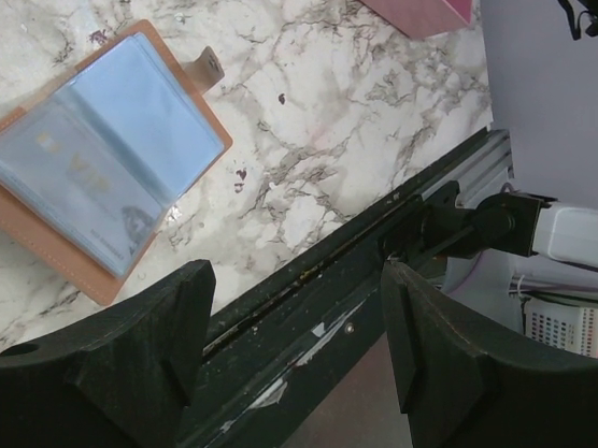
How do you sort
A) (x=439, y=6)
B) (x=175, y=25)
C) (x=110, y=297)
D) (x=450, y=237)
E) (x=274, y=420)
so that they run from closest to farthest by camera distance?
(x=110, y=297)
(x=175, y=25)
(x=274, y=420)
(x=439, y=6)
(x=450, y=237)

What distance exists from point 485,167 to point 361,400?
16.68 inches

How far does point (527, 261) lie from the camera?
78.8cm

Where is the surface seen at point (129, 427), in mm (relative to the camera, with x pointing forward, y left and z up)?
(84, 33, -40)

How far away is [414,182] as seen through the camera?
20.89 inches

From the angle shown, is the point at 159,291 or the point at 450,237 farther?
the point at 450,237

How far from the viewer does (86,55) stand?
25.8cm

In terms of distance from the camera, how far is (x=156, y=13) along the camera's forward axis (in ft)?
0.936

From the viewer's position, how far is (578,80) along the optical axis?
0.608 m

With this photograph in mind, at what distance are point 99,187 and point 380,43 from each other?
345 mm

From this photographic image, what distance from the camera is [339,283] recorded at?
0.442m

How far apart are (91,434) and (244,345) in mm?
301

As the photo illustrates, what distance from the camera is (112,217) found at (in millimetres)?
252

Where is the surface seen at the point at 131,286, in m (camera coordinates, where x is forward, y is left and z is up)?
(0.289, 0.113, -0.042)

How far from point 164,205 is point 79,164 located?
61mm

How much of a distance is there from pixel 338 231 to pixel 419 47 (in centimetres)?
26.7

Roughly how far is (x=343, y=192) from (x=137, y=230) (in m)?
0.228

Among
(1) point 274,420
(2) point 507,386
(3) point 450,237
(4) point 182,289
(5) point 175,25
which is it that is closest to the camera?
(2) point 507,386

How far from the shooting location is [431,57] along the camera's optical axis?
1.763 ft

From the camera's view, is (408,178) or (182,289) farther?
(408,178)

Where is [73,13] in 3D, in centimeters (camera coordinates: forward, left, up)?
(25.1, 13.4, 12.5)

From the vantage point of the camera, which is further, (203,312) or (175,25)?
(175,25)

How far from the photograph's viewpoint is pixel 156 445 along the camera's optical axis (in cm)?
9.8
